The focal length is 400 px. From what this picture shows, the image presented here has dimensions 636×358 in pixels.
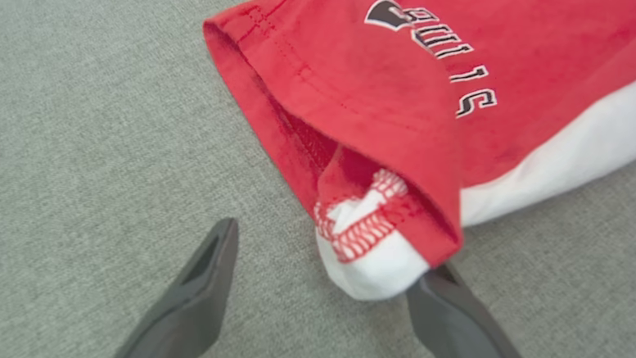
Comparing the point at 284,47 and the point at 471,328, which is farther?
the point at 284,47

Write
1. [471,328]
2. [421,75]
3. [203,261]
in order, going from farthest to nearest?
[421,75], [203,261], [471,328]

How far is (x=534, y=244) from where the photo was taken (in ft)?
0.41

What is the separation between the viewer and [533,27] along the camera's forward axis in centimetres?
16.0

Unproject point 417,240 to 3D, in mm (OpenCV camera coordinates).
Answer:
(20, 12, 81)

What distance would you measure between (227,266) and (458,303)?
0.05 metres

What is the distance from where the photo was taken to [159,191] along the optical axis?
135 mm

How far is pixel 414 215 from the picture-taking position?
0.08 meters

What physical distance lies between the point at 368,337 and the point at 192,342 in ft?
0.18

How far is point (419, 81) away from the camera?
10.9cm

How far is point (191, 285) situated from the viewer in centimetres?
8.1

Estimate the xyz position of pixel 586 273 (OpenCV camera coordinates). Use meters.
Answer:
(0.082, 0.029, 0.121)

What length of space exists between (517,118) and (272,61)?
0.09 meters

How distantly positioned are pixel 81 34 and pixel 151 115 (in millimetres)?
72

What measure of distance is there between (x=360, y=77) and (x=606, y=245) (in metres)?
0.09

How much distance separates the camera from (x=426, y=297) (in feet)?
0.26

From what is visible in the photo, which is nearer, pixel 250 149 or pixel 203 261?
pixel 203 261

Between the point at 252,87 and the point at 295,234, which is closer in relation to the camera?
the point at 295,234

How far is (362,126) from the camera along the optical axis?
10.6cm

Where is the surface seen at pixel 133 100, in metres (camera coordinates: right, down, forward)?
(-0.072, -0.031, 0.157)

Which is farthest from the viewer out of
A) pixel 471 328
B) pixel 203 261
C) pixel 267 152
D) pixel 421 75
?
pixel 267 152

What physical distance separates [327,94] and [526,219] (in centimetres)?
7.4

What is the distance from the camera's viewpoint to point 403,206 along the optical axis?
0.09 metres
